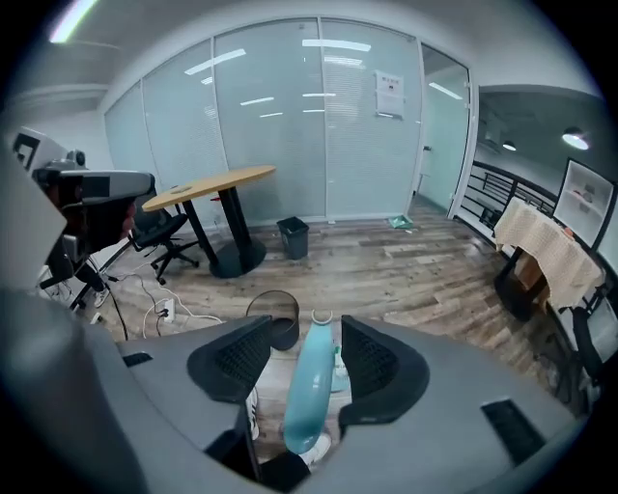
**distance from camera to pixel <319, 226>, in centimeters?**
166.5 centimeters.

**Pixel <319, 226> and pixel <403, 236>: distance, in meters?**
0.942 meters.

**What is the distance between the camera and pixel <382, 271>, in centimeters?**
105.0 centimeters.

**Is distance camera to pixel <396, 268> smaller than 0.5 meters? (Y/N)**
N.

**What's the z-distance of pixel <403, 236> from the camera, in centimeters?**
139.3 centimeters.

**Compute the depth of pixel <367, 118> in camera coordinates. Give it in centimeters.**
109.9 centimeters.

